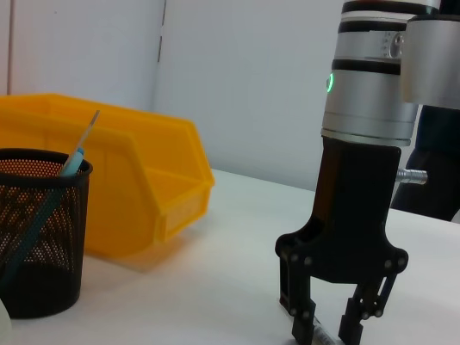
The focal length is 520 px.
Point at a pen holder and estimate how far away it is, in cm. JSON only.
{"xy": [28, 210], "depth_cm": 34.7}
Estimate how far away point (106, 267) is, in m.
0.47
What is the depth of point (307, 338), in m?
0.37
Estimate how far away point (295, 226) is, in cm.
65.3
